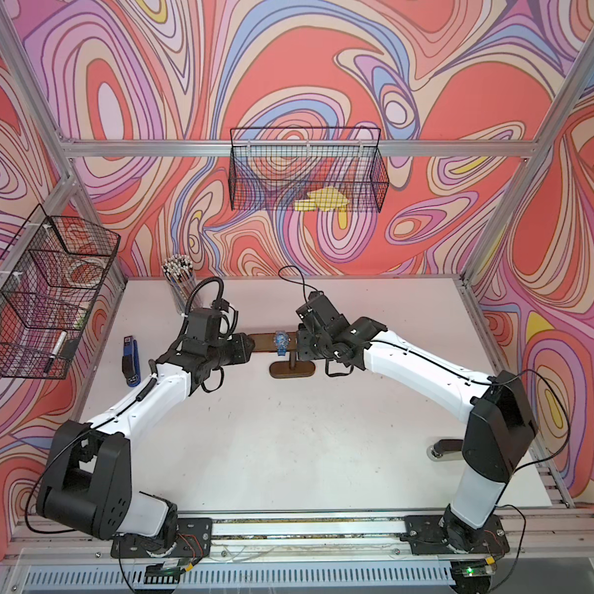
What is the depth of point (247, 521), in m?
0.777
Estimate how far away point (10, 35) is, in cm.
72.4
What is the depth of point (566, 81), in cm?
80.4
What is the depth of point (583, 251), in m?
0.788
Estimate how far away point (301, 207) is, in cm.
84.9
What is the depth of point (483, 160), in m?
0.965
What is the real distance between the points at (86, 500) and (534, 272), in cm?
107.9
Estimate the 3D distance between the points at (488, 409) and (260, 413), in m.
0.584
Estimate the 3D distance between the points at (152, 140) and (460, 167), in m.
0.816
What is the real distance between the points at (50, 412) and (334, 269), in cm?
92.0
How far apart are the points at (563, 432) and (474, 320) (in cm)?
39.2
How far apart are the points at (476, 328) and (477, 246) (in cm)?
27.9
